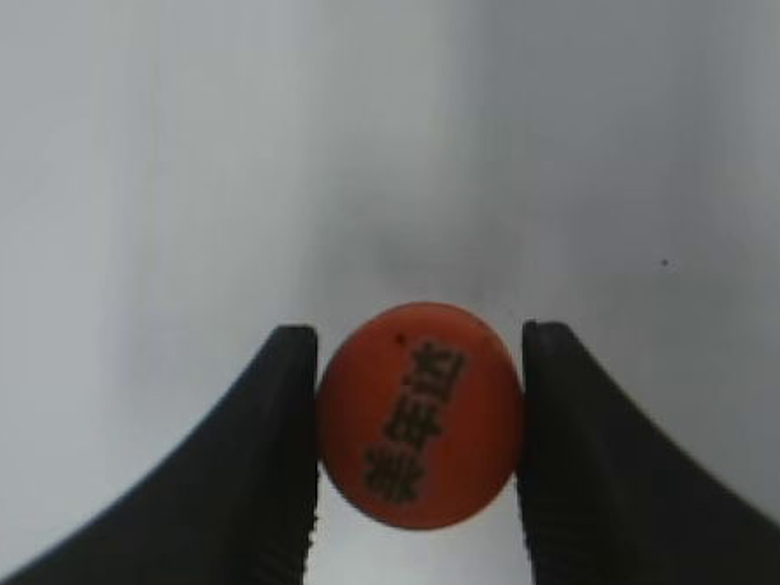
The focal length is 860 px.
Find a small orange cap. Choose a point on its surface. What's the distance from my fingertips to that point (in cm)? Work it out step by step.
Where the fingertips would meet: pixel (423, 393), depth ≈ 12.1 cm
Small orange cap: pixel (421, 414), depth ≈ 10.9 cm
Forward = object depth - fingertip depth = 10.9 - 12.1 = -1.2 cm
Right of the fingertips ≈ 0.0 cm
Down from the fingertips ≈ 0.0 cm
Total distance = √(forward² + right² + down²) = √((-1.2)² + 0.0² + 0.0²) = 1.2 cm
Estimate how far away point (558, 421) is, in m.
0.093
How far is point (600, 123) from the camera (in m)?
0.147
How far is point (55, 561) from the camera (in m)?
0.069
